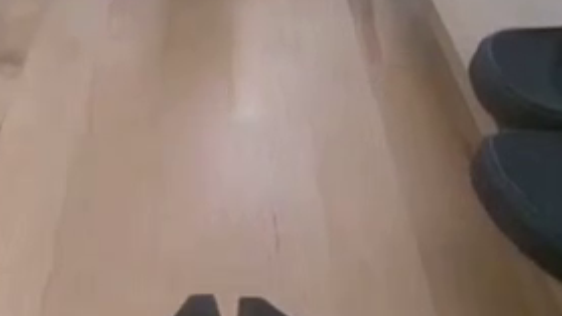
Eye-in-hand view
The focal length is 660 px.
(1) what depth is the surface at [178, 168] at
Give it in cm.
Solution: 37.2
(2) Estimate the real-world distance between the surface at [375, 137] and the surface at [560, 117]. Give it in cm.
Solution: 11.1
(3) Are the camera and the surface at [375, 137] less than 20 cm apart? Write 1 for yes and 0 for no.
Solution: 0
